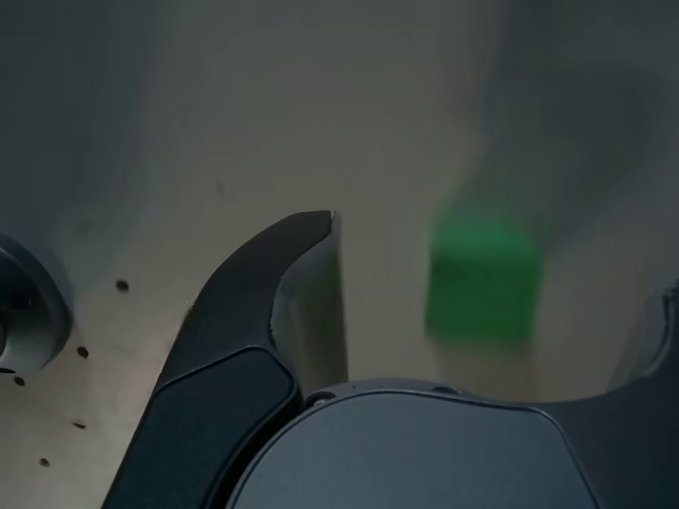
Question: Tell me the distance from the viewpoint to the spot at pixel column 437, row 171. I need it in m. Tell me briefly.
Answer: Looking through the camera, the spot at pixel column 437, row 171 is about 0.183 m away.

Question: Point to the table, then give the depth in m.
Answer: column 318, row 105, 0.181 m

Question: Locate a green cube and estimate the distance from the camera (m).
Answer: column 481, row 279, 0.199 m

